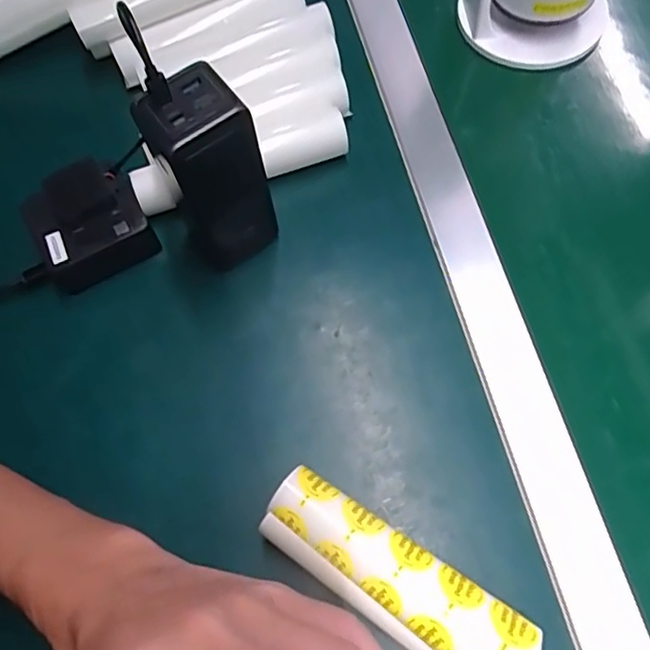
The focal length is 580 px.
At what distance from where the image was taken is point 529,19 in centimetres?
48.4

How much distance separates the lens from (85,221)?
40.6 cm

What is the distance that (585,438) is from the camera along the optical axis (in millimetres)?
387

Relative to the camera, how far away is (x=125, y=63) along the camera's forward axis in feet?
1.648

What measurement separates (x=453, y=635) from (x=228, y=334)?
0.243 m

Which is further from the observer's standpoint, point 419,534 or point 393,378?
point 393,378

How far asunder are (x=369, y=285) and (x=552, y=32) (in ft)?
0.922

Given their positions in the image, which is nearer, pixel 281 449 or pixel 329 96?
pixel 281 449

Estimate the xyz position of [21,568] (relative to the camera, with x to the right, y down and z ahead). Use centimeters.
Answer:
(-13.1, 10.5, 24.2)

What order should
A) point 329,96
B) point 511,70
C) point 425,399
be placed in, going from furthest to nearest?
point 511,70 > point 329,96 > point 425,399

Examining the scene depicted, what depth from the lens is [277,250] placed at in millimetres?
433

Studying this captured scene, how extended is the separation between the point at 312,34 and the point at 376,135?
0.305 feet

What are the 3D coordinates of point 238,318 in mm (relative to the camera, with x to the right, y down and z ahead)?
(-63, -4, 425)

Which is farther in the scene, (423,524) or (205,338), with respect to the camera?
(205,338)

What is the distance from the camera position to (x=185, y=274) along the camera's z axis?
432 mm

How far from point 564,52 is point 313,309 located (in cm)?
32.6

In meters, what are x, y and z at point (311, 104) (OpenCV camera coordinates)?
(-0.010, -0.163, 0.443)

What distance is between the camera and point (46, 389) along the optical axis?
0.400 metres

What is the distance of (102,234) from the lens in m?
0.412

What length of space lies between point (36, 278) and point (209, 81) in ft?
0.667

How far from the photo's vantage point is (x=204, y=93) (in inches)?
12.45

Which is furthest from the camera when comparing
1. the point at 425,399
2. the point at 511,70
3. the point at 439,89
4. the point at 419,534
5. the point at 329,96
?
the point at 439,89

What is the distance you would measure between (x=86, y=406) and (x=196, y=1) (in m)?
0.325
